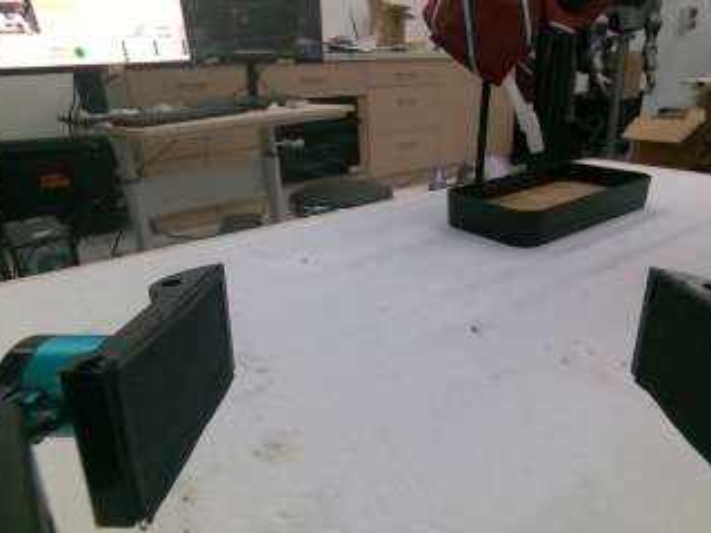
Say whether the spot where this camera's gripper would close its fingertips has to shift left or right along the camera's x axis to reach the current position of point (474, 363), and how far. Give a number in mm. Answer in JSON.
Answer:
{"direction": "right", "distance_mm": 44}

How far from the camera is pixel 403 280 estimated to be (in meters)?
0.344

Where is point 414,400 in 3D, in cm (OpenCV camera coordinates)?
(2.7, 6.0, 21.5)

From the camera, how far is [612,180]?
1.695 ft

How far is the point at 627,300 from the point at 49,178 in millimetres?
2232

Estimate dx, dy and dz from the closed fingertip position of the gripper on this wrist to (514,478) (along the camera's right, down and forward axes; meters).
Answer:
(0.041, 0.069, 0.057)

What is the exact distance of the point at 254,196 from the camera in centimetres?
205.1

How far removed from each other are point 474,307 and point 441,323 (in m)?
0.032

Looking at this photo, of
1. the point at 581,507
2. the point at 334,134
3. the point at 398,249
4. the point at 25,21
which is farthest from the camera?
the point at 334,134

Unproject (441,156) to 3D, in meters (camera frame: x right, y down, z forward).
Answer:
(0.486, -0.620, 2.694)

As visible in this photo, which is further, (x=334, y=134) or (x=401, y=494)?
(x=334, y=134)

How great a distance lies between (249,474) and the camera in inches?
7.06

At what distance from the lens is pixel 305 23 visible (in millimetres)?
1869

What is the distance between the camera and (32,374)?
68 mm

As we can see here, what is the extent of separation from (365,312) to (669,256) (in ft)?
0.852

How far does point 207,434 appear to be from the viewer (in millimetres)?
201

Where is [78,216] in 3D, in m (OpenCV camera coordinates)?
(-1.136, -0.207, 2.052)

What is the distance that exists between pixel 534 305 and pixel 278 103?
1.434 meters

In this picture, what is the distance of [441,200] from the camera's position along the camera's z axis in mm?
553

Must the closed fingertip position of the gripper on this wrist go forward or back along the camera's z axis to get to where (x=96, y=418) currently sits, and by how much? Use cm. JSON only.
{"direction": "back", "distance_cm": 5.1}

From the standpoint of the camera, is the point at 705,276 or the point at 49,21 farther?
the point at 49,21

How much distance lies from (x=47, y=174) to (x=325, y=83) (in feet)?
3.942

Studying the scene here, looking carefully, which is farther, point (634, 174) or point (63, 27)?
point (63, 27)

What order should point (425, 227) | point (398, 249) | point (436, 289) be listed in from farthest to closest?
point (425, 227)
point (398, 249)
point (436, 289)

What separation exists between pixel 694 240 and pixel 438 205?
0.249 metres

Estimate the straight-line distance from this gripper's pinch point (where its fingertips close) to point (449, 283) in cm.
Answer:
23.1

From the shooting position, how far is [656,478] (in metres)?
0.165
